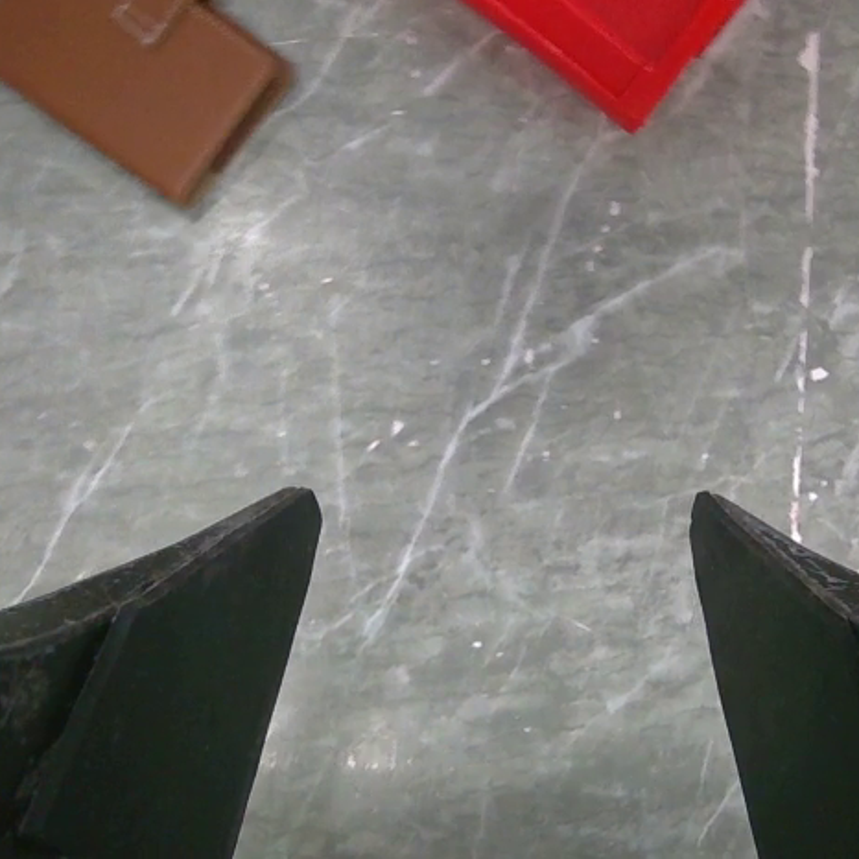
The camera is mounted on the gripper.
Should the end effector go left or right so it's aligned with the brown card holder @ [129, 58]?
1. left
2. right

1

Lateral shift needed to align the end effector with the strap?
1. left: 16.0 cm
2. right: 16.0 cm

1

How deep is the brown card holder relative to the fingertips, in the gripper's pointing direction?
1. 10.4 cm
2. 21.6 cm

2

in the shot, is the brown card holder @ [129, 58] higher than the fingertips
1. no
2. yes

2

